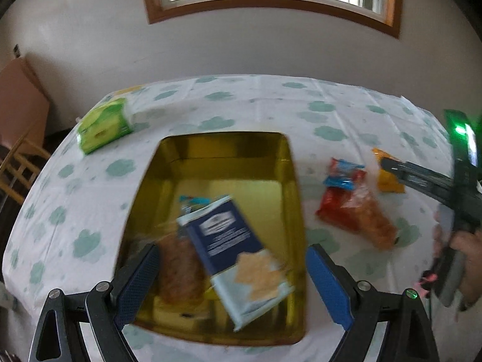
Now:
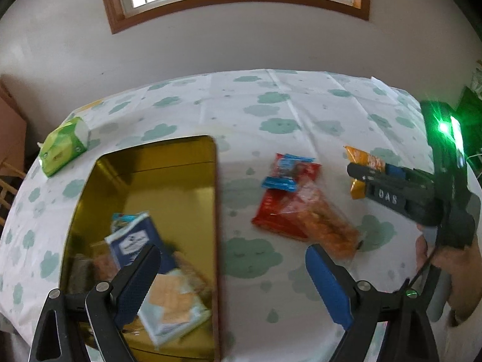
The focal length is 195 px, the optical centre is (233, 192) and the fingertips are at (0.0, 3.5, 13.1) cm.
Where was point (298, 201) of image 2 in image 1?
[354, 199]
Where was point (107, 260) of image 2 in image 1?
[177, 241]
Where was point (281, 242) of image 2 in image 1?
[338, 233]
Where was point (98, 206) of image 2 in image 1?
[157, 187]
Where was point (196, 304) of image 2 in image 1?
[284, 280]
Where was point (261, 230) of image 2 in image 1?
[322, 222]
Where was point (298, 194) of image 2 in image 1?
[354, 193]
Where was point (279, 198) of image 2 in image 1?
[339, 195]
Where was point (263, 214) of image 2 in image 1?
[326, 208]
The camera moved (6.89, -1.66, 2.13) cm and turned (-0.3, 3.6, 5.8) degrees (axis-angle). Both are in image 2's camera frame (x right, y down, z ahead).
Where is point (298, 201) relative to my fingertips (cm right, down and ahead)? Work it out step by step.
Match in image 1: (354, 199)
Lens distortion: too large to triangulate
Estimated depth ≈ 19.1 cm
Right of the camera ≈ 6.6 cm
Down from the camera ≈ 1.0 cm
From the fingertips = (right, down, depth) - fingertips = (6.6, 1.0, 19.1) - (0.0, 3.5, 13.1) = (6.6, -2.5, 6.0) cm
Between the fingers? no
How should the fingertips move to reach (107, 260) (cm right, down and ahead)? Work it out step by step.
Match in image 1: (177, 241)
Lens distortion: too large to triangulate
Estimated depth ≈ 16.3 cm
Right of the camera ≈ -13.1 cm
Down from the camera ≈ 7.2 cm
From the fingertips = (right, down, depth) - fingertips = (-13.1, 7.2, 16.3) - (0.0, 3.5, 13.1) = (-13.1, 3.7, 3.2) cm
Between the fingers? no
